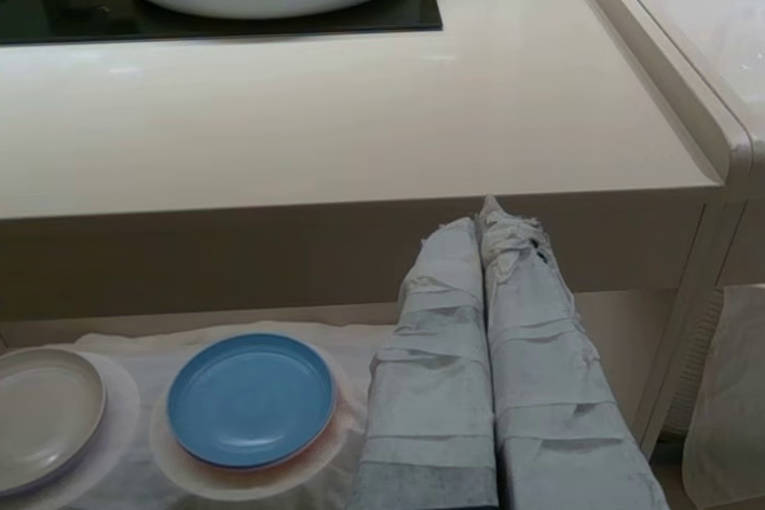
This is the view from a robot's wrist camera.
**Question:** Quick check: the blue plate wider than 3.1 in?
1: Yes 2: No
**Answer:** 1: Yes

